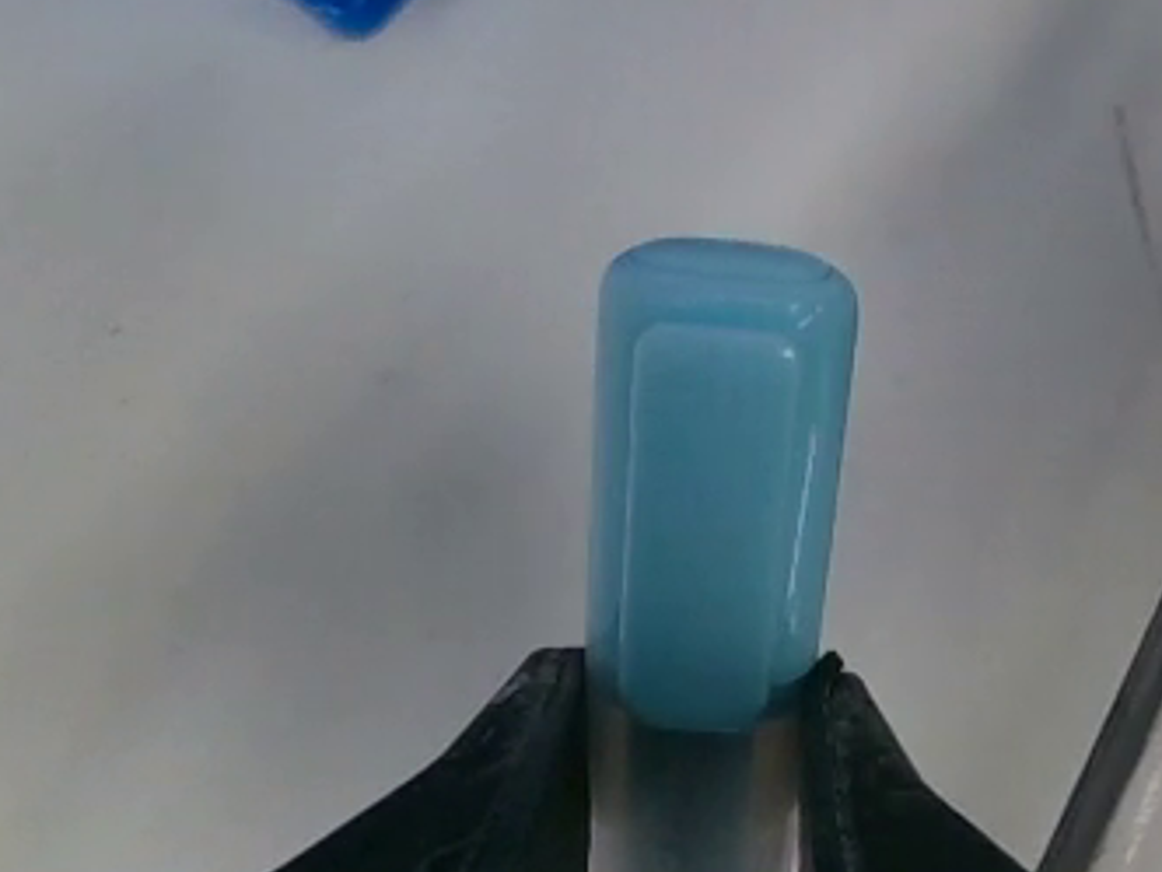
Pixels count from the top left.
longest side of the light blue cap located at (726, 337) (inches): 1.9
the light blue cap located at (726, 337) depth value (inches): 4.7
object width the light blue cap located at (726, 337) (inches): 0.9
